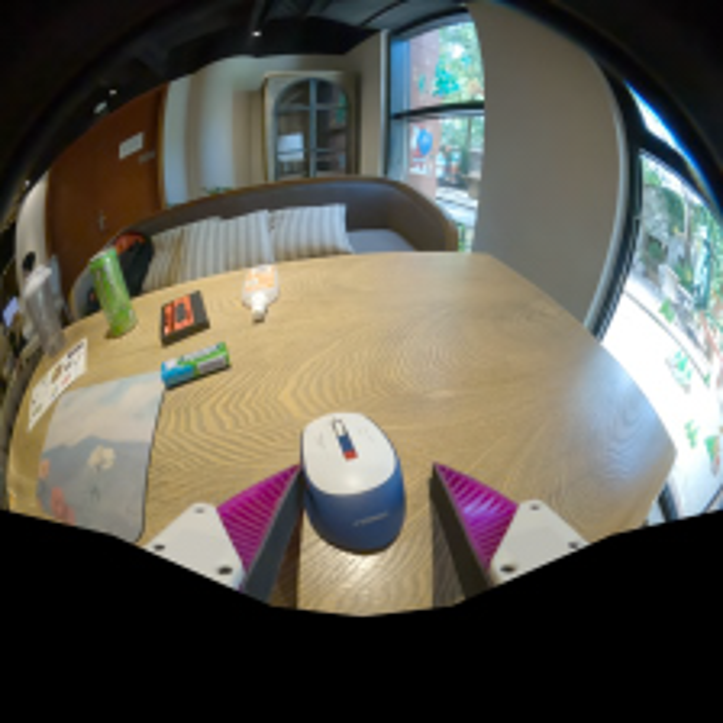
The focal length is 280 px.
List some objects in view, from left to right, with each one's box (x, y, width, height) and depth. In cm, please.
- brown sofa: [71, 178, 387, 142]; 129.3 cm
- black backpack: [87, 239, 68, 74]; 96.6 cm
- striped pillow: [142, 226, 42, 68]; 102.4 cm
- black and red box: [161, 290, 49, 55]; 35.2 cm
- green and blue pack: [161, 342, 68, 45]; 27.6 cm
- striped pillow: [178, 219, 48, 65]; 100.6 cm
- striped pillow: [223, 210, 51, 61]; 105.0 cm
- clear plastic bottle: [242, 265, 36, 58]; 39.5 cm
- striped pillow: [271, 203, 81, 58]; 108.5 cm

